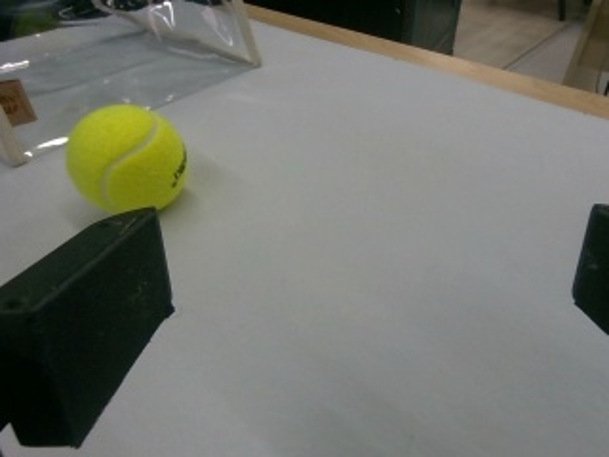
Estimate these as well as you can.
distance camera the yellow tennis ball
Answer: About 23.3 cm.
